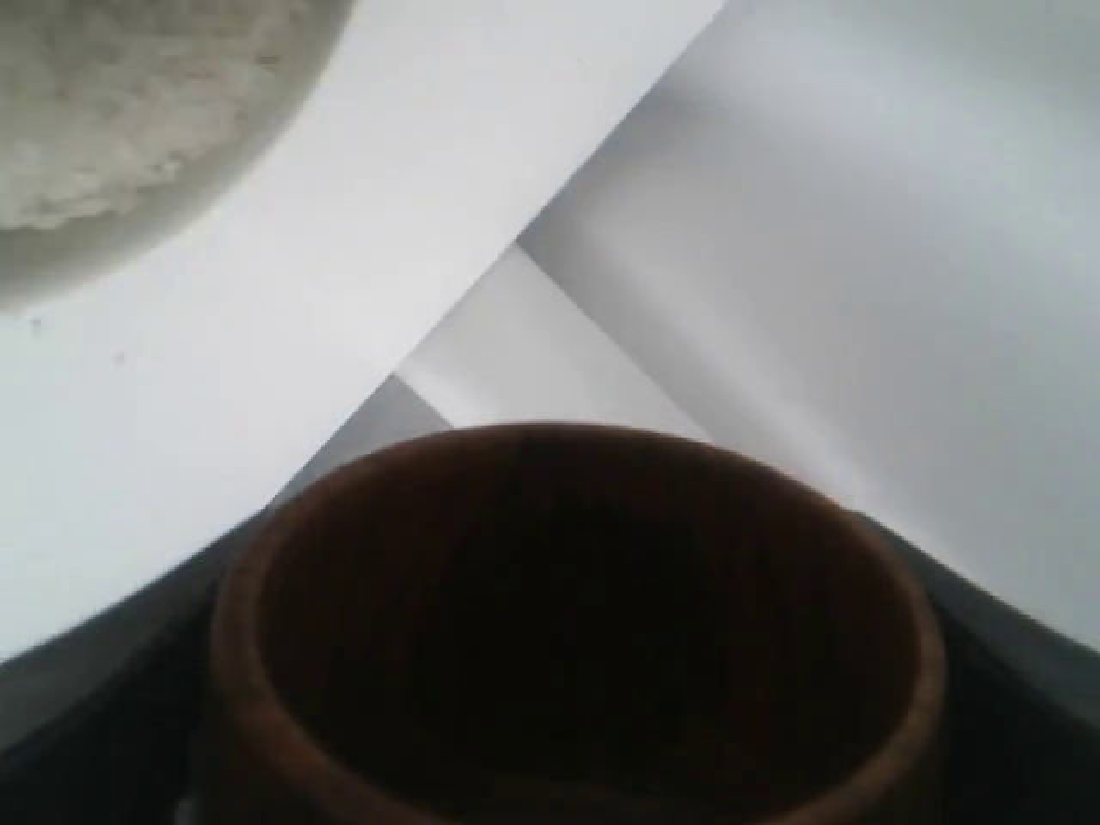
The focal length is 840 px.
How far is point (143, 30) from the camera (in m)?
0.131
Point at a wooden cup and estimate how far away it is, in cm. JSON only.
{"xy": [568, 638], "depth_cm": 12.5}
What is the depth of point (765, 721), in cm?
11.3
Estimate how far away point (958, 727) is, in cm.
8.4
